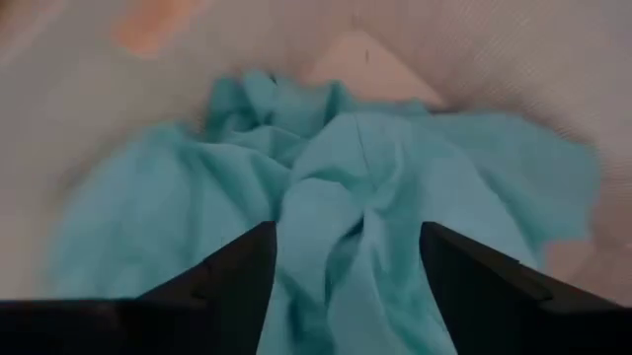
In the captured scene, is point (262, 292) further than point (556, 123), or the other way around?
point (556, 123)

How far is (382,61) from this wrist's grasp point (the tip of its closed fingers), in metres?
0.26

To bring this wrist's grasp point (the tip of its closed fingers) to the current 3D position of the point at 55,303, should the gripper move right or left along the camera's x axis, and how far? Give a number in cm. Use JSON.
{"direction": "left", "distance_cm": 4.0}

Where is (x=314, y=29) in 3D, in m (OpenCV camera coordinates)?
(-0.004, -0.129, 0.273)

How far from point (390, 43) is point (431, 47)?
4.7 cm

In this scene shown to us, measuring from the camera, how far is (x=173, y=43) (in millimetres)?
174

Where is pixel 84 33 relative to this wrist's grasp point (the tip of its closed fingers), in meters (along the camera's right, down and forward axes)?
(-0.111, -0.081, 0.027)

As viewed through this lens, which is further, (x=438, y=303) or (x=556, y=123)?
(x=556, y=123)

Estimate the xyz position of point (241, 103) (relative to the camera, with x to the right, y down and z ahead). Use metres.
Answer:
(-0.059, -0.058, 0.243)

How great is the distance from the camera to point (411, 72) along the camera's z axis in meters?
0.32

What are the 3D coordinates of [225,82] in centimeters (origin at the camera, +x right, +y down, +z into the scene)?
(-6.7, -7.0, 23.0)

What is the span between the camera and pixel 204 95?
0.22 m

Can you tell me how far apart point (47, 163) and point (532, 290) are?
20.8 cm

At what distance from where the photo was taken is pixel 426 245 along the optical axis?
0.10 meters

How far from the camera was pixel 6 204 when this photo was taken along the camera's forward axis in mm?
153

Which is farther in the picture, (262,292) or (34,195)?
(34,195)

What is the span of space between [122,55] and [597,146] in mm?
310

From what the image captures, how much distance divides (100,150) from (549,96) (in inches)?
11.84

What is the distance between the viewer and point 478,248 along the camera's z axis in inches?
3.24

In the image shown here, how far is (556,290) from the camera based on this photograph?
6.1 cm

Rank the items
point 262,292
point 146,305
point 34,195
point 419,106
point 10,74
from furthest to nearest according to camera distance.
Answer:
1. point 419,106
2. point 34,195
3. point 10,74
4. point 262,292
5. point 146,305

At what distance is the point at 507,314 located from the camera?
0.06 m

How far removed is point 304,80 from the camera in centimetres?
31.6

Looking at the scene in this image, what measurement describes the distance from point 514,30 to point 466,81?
0.07m

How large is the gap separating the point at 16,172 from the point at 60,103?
0.04 meters

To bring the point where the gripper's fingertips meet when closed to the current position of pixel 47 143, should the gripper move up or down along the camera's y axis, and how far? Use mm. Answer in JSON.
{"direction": "up", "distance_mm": 36}

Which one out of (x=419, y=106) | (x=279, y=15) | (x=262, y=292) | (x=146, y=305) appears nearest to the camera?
(x=146, y=305)
